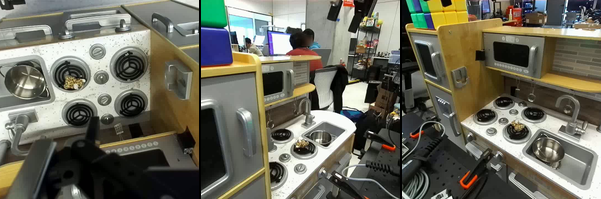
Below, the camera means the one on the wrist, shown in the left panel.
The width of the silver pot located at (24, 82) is 130 millimeters.
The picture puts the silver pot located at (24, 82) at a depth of 685 millimeters.
